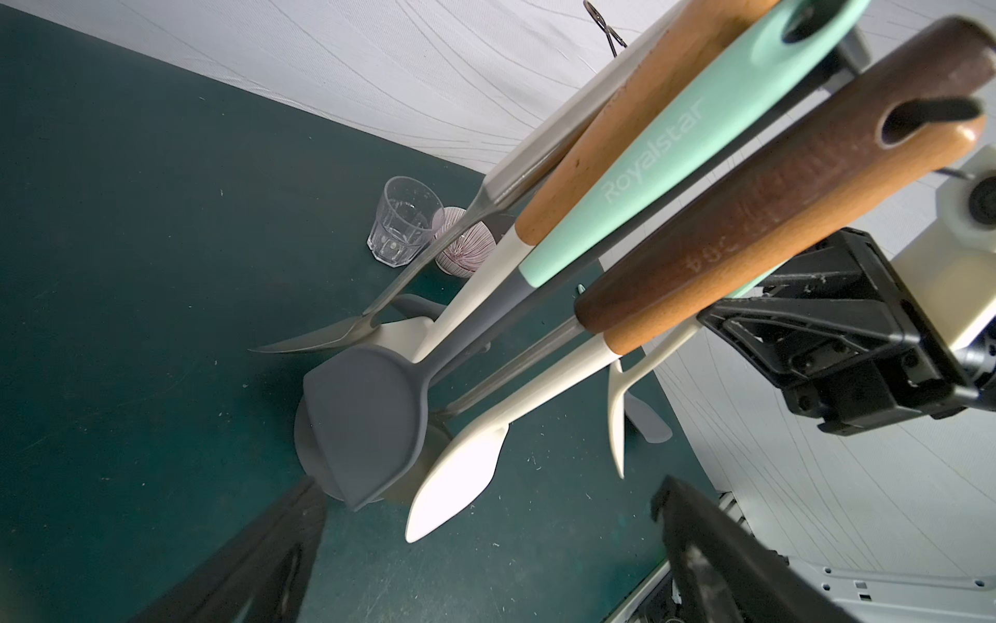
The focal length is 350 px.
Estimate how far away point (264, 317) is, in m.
0.354
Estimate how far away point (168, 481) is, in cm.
25.9
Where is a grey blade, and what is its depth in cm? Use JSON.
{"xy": [645, 418], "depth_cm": 61.5}
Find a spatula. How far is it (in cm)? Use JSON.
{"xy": [364, 390], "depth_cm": 23.0}
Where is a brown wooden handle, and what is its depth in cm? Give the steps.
Position in the image: (825, 154)
Edge pixels: (762, 148), (826, 235)
Apparent size = √((826 - 762)² + (235 - 148)²) = 108 px
Real size ≈ 2.6 cm
Depth = focal length · real size / apparent size = 350 · 2.6 / 108 = 8.4 cm
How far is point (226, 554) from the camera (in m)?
0.067
